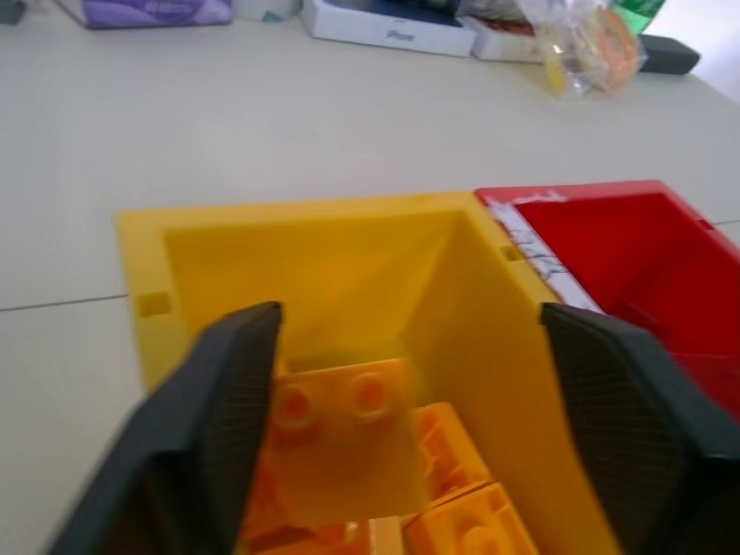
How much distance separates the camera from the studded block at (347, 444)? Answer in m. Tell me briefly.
The depth of the studded block at (347, 444) is 0.106 m.
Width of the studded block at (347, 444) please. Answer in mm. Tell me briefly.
The real-world width of the studded block at (347, 444) is close to 34 mm.
